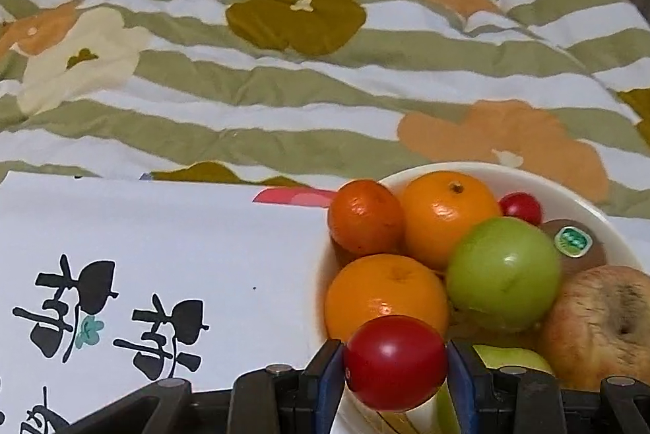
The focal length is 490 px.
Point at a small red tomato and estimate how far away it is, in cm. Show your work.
Pixel: (395, 357)
Edge pixels: (395, 315), (395, 411)
Size in pixels = 411 - 315 = 96 px
Actual size: about 2.9 cm
Distance from the camera = focal length * actual size / size in pixels = 490 * 2.9 / 96 = 14.8 cm
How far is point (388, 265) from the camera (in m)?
0.22
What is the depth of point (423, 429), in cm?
21.8
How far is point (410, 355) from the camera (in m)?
0.14
